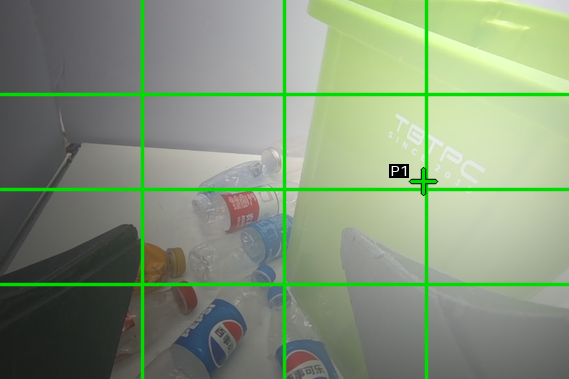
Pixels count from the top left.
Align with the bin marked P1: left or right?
right

